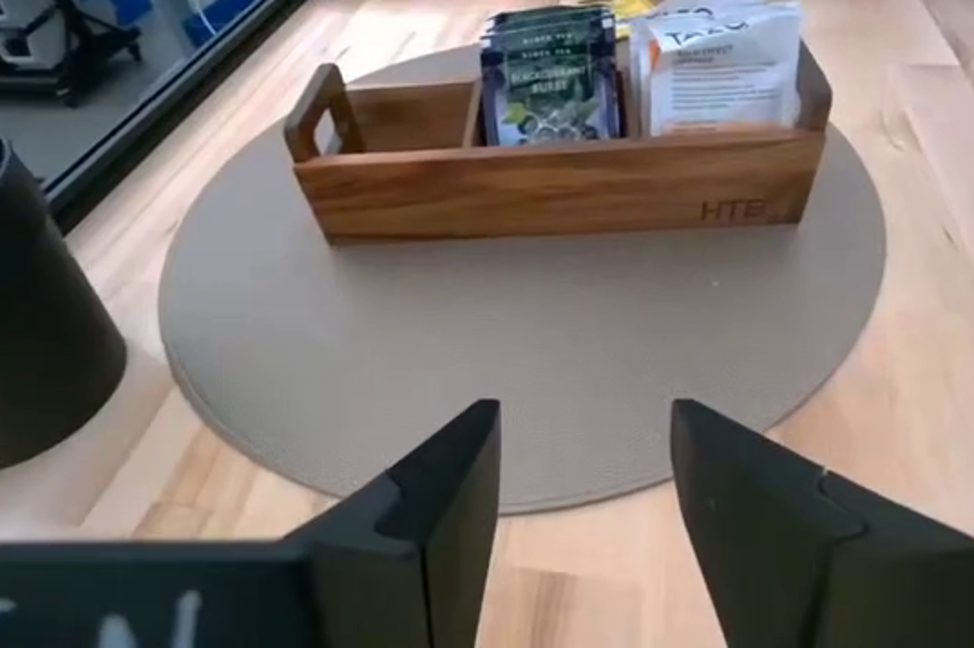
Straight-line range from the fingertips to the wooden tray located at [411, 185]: 199 millimetres.
